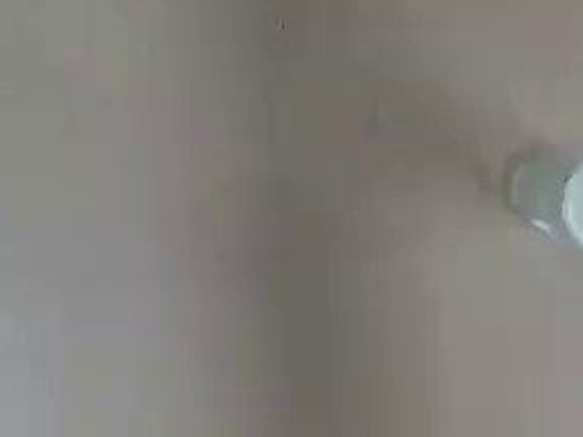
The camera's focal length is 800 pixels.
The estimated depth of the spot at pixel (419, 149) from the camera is 62 cm.
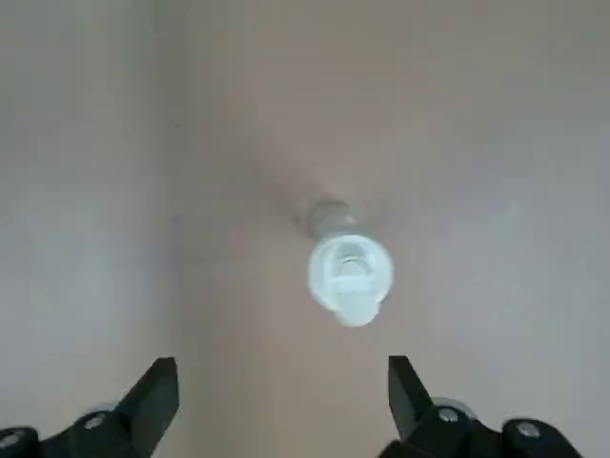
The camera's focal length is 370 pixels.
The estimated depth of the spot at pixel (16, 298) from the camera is 52 cm.
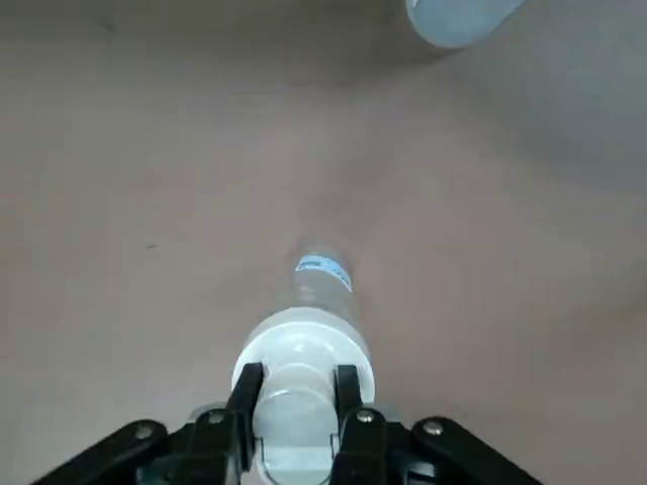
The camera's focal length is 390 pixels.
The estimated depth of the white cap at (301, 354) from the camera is 15 cm.
